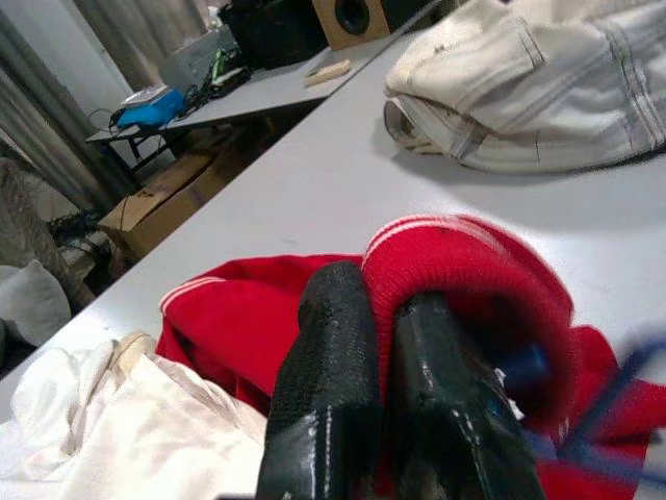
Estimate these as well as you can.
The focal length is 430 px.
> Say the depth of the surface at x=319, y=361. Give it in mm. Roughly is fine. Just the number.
60
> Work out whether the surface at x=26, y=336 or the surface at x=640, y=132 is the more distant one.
surface at x=26, y=336
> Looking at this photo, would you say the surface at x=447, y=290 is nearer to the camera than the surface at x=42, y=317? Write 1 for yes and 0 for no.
1
